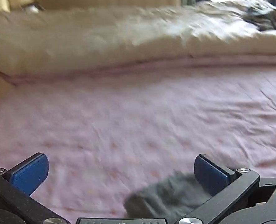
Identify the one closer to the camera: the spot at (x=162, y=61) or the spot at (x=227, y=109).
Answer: The spot at (x=227, y=109)
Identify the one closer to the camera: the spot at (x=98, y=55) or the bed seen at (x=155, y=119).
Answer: The bed seen at (x=155, y=119)
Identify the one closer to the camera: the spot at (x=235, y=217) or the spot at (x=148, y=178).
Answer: The spot at (x=235, y=217)
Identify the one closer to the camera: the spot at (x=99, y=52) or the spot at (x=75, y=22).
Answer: The spot at (x=99, y=52)
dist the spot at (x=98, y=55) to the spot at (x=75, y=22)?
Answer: About 43 cm
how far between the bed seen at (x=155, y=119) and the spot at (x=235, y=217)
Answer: About 54 cm
